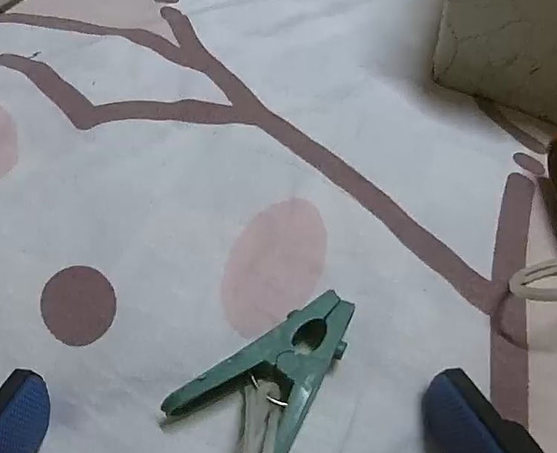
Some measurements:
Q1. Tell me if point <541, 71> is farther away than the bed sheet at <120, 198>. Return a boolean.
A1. true

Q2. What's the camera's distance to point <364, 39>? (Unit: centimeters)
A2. 21.7 centimeters

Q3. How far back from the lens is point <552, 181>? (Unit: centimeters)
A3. 14.6 centimeters

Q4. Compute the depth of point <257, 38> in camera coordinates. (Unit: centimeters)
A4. 20.8 centimeters

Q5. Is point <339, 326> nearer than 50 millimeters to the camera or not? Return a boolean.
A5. false

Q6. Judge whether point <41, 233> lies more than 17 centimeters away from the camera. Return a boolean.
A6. false

